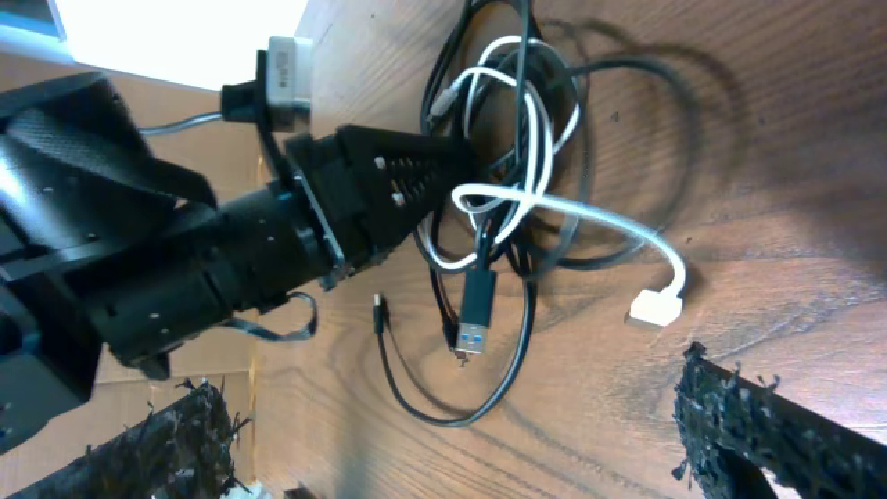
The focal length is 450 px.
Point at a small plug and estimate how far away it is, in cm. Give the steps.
Pixel: (657, 307)
Endpoints: (632, 304), (680, 313)
Apparent size = √((680 - 632)² + (313 - 304)²) = 49 px
True size ≈ 1.8 cm
Distance = focal length · true size / apparent size = 450 · 1.8 / 49 = 16.5 cm
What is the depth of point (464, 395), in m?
0.280
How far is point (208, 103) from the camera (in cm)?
95.4
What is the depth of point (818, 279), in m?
0.129
